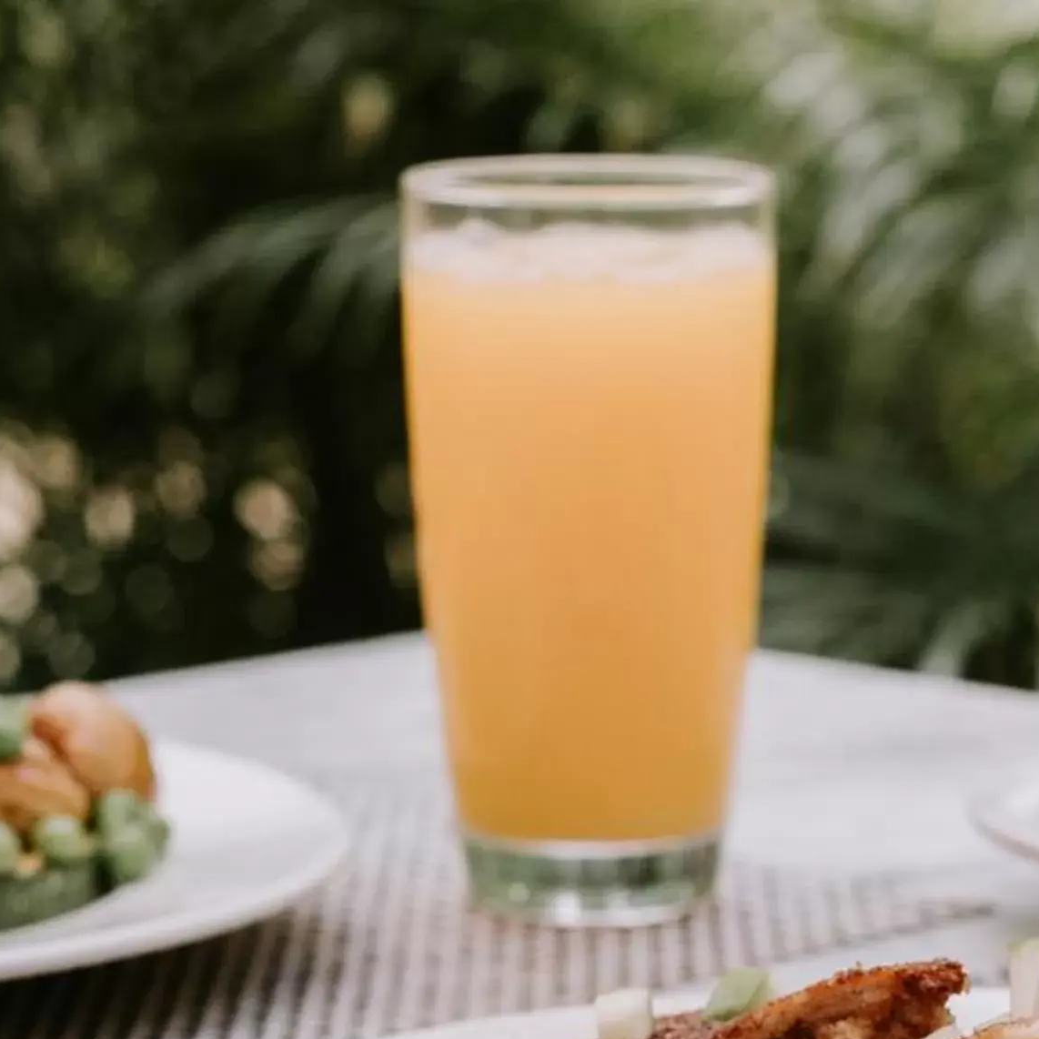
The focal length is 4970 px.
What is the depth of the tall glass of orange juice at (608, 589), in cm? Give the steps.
Edge pixels: (584, 154), (584, 928)
True size ≈ 14.3 cm
Size in the image = 928 - 154 = 774 px
Depth = focal length · true size / size in the image = 4970 · 14.3 / 774 = 91.8 cm
